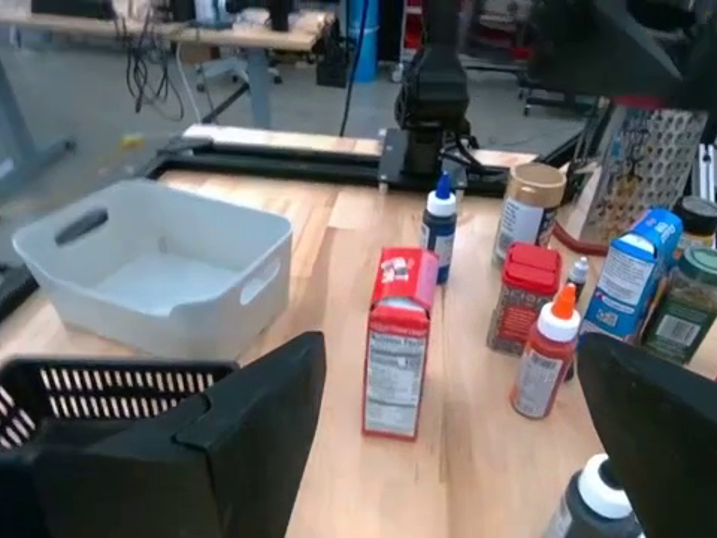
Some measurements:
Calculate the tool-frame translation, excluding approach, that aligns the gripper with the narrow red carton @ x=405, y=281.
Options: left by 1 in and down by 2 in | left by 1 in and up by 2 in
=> left by 1 in and down by 2 in
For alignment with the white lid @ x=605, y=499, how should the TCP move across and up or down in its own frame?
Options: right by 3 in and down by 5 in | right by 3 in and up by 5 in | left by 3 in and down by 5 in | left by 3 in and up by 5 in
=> right by 3 in and down by 5 in
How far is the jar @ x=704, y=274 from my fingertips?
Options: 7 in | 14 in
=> 14 in
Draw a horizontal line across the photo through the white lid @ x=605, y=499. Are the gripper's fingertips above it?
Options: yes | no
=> yes
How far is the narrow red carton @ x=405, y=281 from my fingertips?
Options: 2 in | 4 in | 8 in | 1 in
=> 8 in
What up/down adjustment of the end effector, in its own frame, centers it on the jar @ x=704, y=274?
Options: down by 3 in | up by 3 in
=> down by 3 in
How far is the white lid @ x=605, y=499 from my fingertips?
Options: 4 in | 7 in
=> 7 in
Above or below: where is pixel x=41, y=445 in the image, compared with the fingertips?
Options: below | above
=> below
